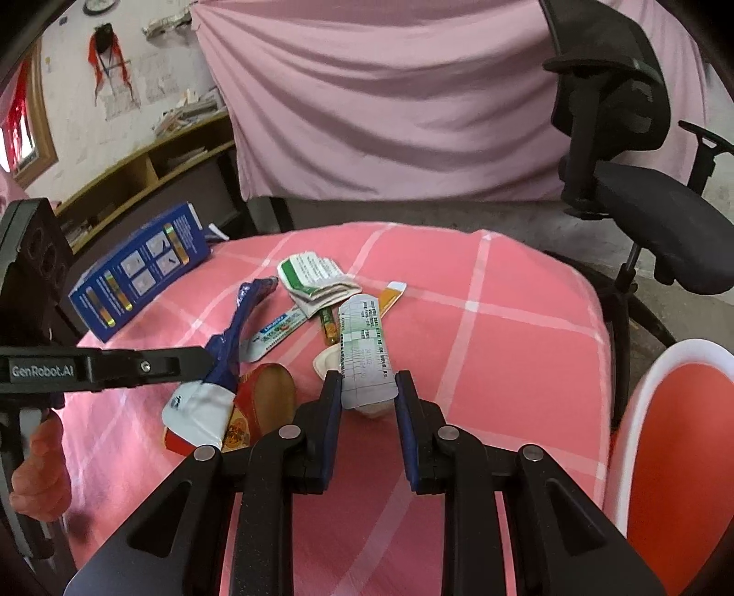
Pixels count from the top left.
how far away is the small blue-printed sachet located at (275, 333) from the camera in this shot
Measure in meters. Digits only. 0.203
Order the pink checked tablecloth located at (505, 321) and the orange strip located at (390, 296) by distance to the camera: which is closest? pink checked tablecloth
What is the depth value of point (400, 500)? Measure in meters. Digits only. 0.103
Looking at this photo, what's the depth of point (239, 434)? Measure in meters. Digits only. 0.108
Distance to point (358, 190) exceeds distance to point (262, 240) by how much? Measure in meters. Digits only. 0.664
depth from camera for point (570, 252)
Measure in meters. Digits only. 0.867
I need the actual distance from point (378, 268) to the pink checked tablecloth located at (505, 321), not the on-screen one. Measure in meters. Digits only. 0.116
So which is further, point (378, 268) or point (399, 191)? point (399, 191)
